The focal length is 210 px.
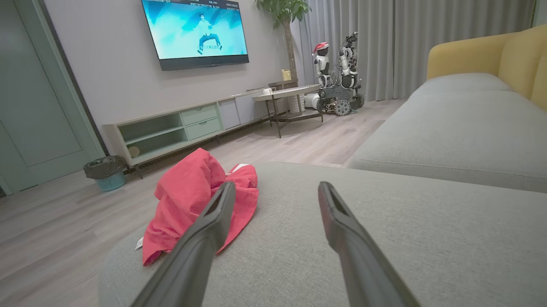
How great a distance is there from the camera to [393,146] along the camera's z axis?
0.625 metres

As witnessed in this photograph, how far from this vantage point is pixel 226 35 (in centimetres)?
256.5

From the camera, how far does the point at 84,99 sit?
5.617ft

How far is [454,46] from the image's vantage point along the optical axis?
6.610 ft

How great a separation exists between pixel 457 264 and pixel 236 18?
322.1 centimetres

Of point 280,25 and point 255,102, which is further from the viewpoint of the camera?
point 280,25

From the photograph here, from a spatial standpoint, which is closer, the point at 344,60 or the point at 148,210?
the point at 148,210

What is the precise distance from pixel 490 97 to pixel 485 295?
120.7cm

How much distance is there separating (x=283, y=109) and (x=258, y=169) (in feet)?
10.260

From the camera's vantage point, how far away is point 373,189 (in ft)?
1.261

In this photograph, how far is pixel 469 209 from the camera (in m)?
0.290

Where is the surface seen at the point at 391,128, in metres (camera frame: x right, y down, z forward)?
(0.429, -0.153, 0.767)

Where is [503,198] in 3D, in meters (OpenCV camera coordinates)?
(0.345, 0.042, 0.302)

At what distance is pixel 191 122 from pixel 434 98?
1.965 m

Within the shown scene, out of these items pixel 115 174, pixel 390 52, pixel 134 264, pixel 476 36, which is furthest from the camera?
pixel 390 52

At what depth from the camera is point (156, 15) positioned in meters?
1.977

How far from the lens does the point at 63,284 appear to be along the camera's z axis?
0.822 metres

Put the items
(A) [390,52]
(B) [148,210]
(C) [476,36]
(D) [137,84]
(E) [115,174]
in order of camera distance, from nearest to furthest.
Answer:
(B) [148,210] → (E) [115,174] → (D) [137,84] → (C) [476,36] → (A) [390,52]

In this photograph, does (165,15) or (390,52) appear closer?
(165,15)

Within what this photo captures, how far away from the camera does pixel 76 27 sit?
1619 millimetres

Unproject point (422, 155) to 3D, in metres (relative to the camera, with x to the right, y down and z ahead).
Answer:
(0.393, -0.039, 0.552)

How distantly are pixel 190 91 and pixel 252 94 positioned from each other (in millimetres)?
715

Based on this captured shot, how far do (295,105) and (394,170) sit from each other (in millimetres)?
3092
